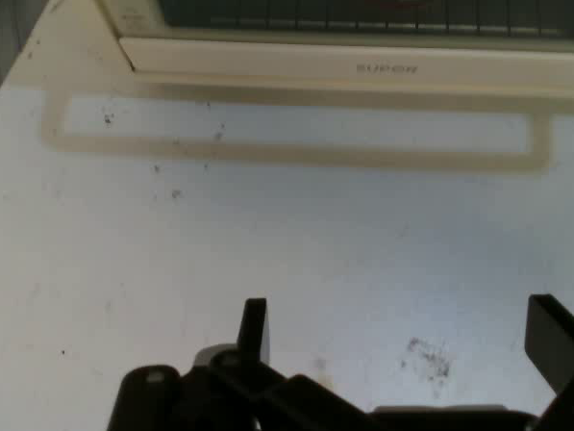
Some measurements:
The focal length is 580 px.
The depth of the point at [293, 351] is 42.2 cm.
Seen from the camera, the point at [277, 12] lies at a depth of 40.4 cm.
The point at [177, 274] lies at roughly 44.8 cm from the camera.
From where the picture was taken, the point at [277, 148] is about 48.0 cm away.
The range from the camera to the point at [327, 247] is 44.8 cm.
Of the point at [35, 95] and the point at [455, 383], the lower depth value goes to the point at [455, 383].
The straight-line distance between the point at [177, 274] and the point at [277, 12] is 20.6 cm.
